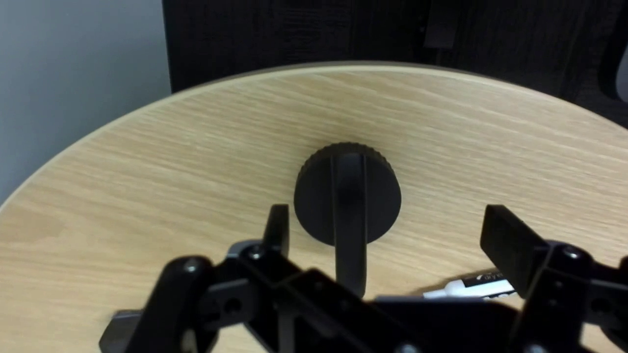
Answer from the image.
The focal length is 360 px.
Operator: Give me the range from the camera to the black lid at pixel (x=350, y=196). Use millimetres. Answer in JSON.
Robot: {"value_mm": 189}
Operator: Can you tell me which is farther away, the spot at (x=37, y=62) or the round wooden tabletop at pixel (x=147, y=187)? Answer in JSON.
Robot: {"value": "spot at (x=37, y=62)"}
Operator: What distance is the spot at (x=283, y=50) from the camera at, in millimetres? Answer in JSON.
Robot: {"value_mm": 899}
